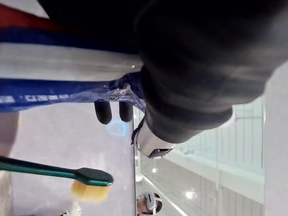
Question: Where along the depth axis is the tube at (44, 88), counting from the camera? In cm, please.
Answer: 6.4 centimeters

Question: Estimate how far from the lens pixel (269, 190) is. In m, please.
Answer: 0.648 meters

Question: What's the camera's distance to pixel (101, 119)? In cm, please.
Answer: 18.8 centimeters

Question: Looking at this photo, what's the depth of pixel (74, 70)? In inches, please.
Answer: 2.3 inches

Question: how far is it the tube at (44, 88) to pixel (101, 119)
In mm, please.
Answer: 126 millimeters

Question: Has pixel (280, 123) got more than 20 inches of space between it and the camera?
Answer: yes

